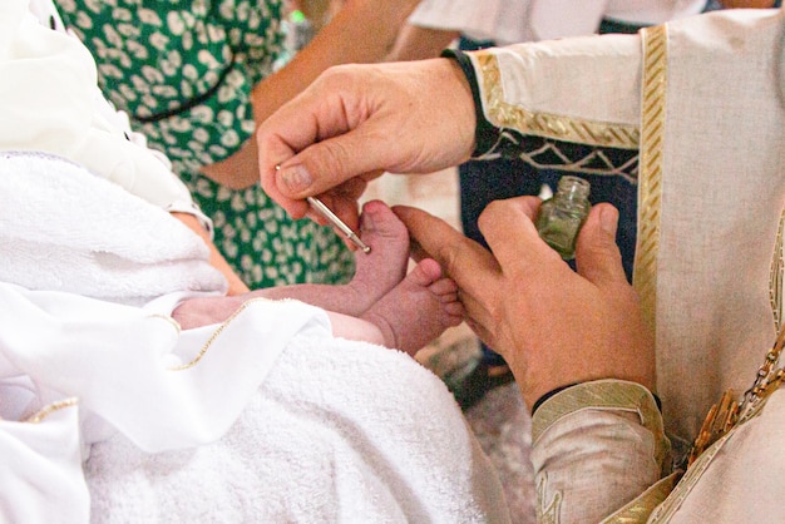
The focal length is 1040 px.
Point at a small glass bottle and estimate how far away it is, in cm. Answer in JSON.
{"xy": [564, 216], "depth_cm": 75.9}
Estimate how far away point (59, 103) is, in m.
0.697
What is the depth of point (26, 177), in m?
0.668
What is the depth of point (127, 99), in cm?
93.9
